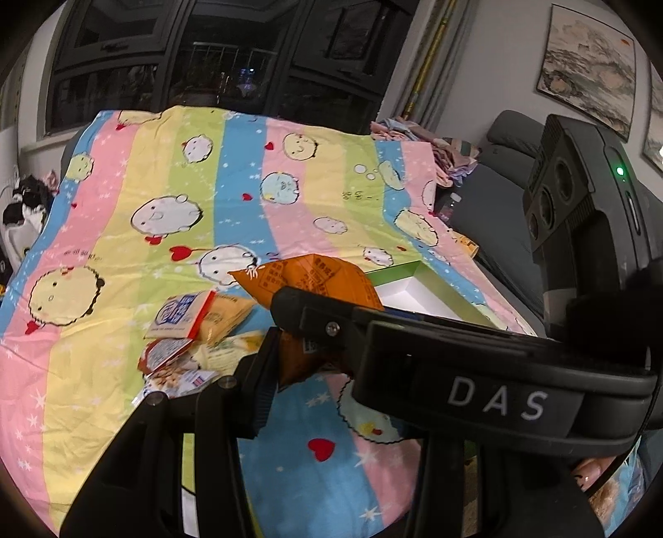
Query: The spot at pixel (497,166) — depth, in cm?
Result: 86.8 centimetres
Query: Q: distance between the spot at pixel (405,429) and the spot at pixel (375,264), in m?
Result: 0.463 metres
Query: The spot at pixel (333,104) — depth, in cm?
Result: 131.5 centimetres
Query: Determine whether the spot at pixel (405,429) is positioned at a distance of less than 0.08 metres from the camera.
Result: Yep
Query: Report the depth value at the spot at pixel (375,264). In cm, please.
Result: 51.5 centimetres
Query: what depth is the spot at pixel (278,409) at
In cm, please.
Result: 23.5 centimetres
